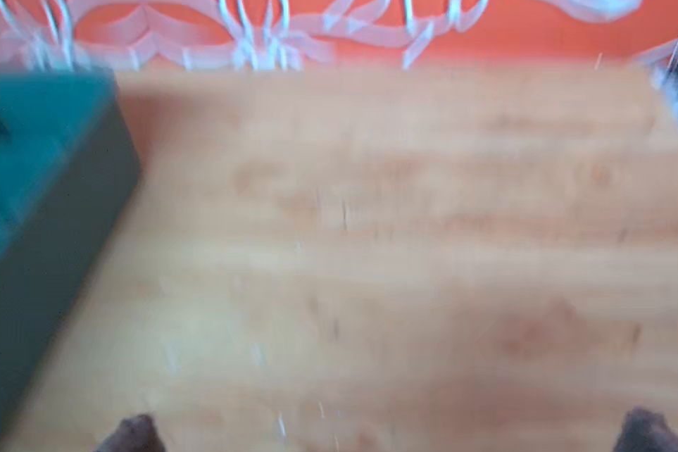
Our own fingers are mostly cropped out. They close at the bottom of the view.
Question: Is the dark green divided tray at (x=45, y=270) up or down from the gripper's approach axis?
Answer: Down.

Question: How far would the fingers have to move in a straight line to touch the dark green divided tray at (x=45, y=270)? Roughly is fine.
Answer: Roughly 27 cm.

